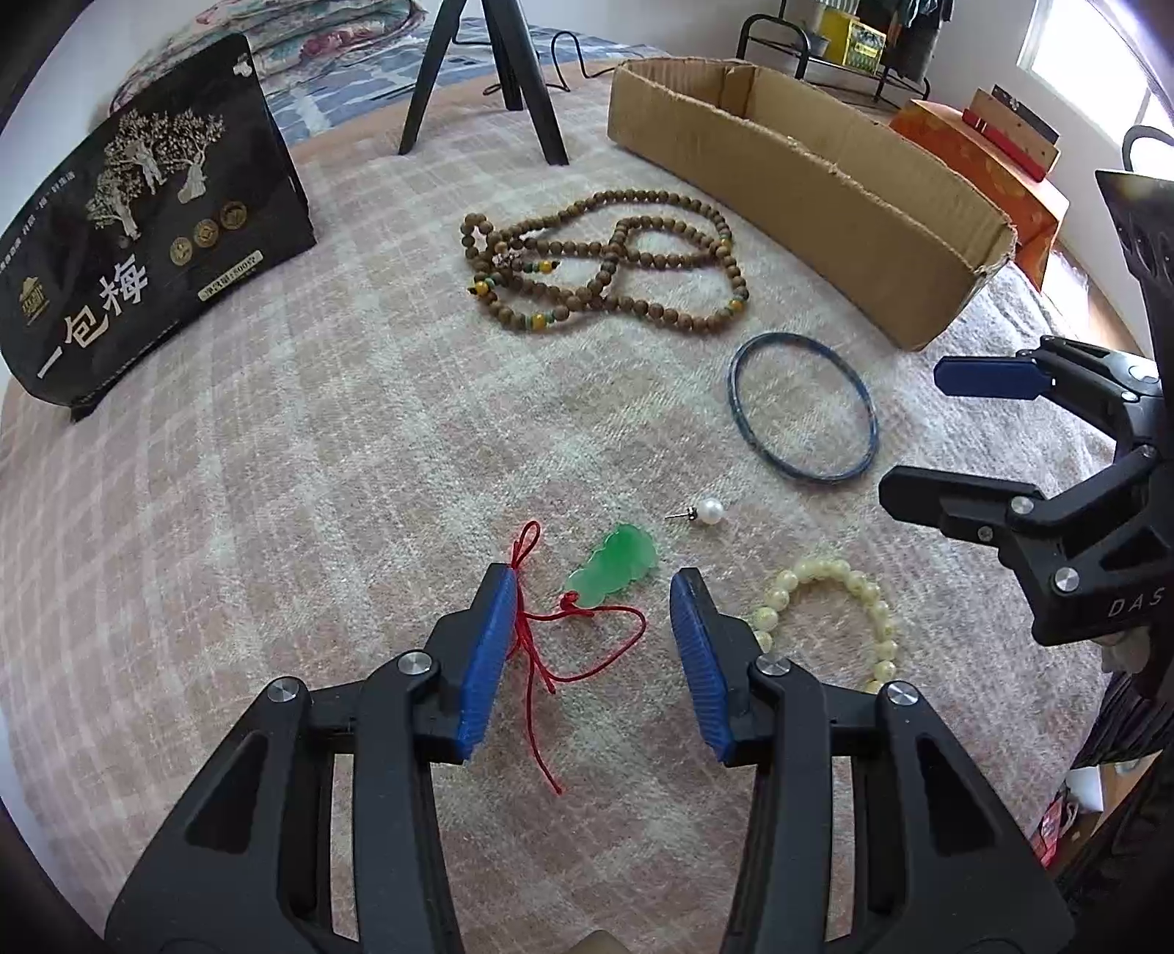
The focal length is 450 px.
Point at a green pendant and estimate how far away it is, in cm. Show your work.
Location: (625, 558)
Opposite edges: (578, 605), (647, 533)
Size in pixels = √((647 - 578)² + (605 - 533)²) = 100 px
Real size ≈ 3.1 cm
Distance from the camera = focal length · real size / size in pixels = 450 · 3.1 / 100 = 13.9 cm
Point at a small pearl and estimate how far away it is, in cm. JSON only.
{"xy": [711, 511], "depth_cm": 14.0}
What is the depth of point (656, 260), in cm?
19.7
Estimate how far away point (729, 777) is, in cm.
10.7
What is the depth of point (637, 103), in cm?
21.6
